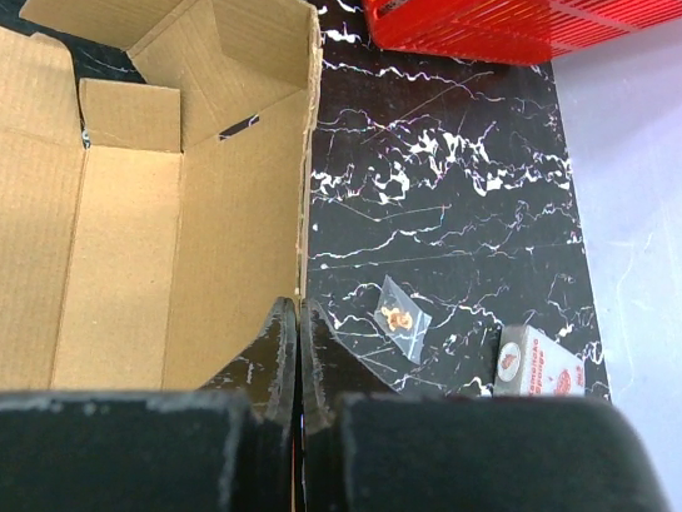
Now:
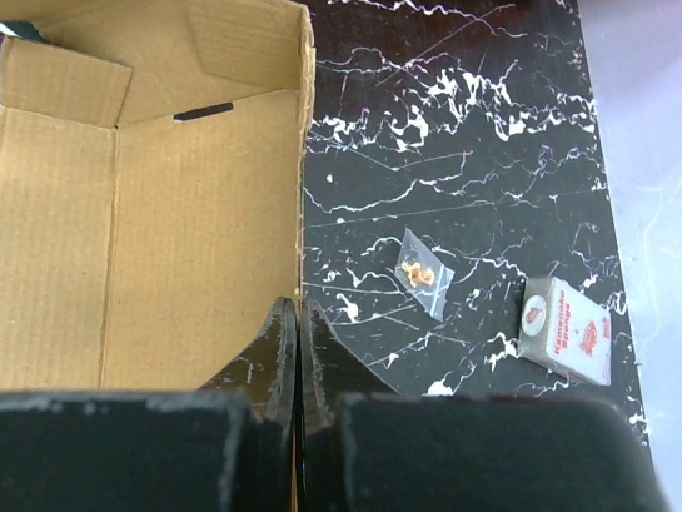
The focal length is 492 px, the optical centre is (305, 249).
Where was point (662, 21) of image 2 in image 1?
[628, 92]
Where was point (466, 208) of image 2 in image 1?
[444, 258]
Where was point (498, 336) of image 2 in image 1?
[474, 380]
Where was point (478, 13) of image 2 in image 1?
[459, 79]
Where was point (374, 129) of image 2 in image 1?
[358, 183]
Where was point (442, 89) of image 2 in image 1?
[423, 147]
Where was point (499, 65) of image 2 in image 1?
[478, 126]
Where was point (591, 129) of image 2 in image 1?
[566, 186]
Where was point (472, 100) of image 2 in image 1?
[451, 158]
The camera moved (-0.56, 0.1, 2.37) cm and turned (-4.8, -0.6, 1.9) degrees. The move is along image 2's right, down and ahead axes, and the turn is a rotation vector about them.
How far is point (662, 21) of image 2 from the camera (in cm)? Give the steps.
Match in image 1: (628, 92)
Lens distortion: small
With the camera's turn undone = (628, 92) rotated by (4.8, 0.6, -1.9) degrees = (640, 33)
Shift in x = 640 - 662 = -22 px
Pixels from centre = 640 - 305 = 335 px
Depth = (focal length · move right - pixels from centre · move ahead) / shift = (492 · (-0.56) - 335 · 2.37) / (-22) = (-275.52 - 793.95) / (-22) = -1069.47 / (-22) = 48.6 cm
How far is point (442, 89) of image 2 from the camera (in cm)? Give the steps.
Match in image 1: (423, 147)
Lens distortion: small
With the camera's turn undone = (423, 147) rotated by (4.8, 0.6, -1.9) degrees = (427, 99)
Shift in x = 427 - 442 = -15 px
Pixels from centre = 427 - 305 = 122 px
Depth = (focal length · move right - pixels from centre · move ahead) / shift = (492 · (-0.56) - 122 · 2.37) / (-15) = (-275.52 - 289.14) / (-15) = -564.66 / (-15) = 37.6 cm
